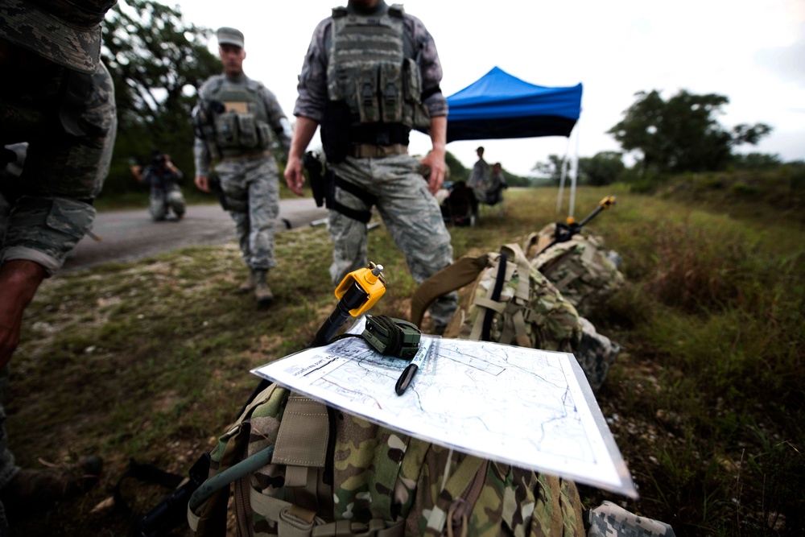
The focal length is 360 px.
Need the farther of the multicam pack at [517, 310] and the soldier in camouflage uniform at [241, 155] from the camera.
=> soldier in camouflage uniform
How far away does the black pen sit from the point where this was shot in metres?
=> 0.68
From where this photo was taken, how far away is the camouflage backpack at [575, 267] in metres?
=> 1.58
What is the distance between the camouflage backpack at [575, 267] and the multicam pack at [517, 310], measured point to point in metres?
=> 0.66
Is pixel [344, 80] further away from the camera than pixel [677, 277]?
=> no
